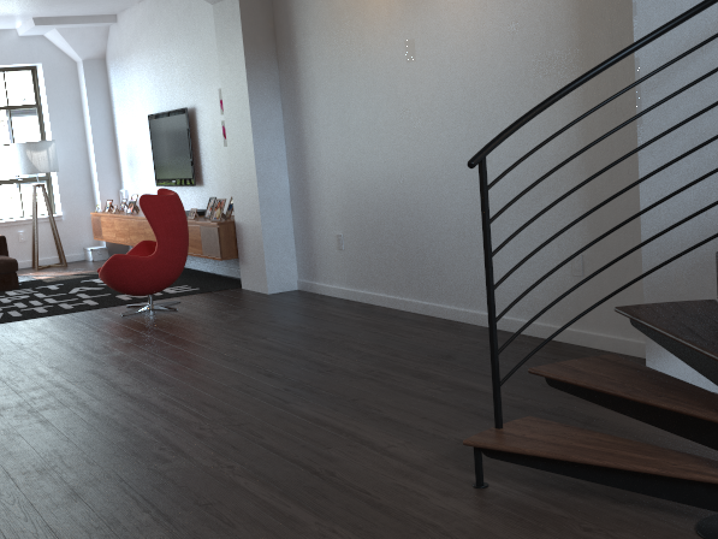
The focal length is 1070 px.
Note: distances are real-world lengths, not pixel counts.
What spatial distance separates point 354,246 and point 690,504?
5268 millimetres

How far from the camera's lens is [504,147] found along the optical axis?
6.58 m

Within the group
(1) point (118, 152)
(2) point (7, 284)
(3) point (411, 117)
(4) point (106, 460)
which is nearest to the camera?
(4) point (106, 460)

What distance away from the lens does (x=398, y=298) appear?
7.92m

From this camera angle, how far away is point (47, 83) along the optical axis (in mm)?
13654

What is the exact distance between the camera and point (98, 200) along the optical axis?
546 inches

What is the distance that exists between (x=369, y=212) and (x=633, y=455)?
4.80 metres

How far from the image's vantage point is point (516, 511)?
142 inches

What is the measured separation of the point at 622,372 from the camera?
3918mm

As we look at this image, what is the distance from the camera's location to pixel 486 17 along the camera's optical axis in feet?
21.5

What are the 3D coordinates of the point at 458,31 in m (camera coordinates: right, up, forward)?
(0.62, 1.49, 6.84)

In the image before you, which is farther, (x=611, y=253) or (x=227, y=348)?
(x=227, y=348)

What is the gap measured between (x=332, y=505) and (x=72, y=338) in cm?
457

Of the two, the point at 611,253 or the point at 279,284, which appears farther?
the point at 279,284

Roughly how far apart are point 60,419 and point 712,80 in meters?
3.52

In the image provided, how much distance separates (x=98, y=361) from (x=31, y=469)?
7.80ft

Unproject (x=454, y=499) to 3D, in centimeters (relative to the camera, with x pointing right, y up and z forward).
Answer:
(34, -82, 378)

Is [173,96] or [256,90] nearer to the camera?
[256,90]

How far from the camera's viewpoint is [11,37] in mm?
13408

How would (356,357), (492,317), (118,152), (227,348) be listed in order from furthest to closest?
1. (118,152)
2. (227,348)
3. (356,357)
4. (492,317)

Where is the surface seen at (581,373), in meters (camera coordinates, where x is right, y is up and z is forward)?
(0.82, -0.38, 3.95)

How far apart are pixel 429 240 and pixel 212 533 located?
13.5ft

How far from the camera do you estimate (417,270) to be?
7.65 meters
